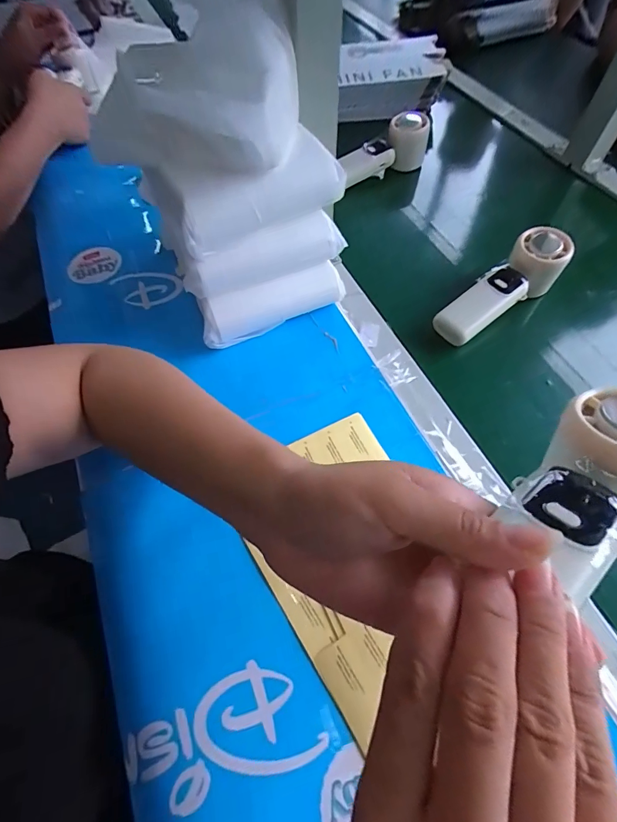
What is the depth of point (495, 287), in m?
0.388
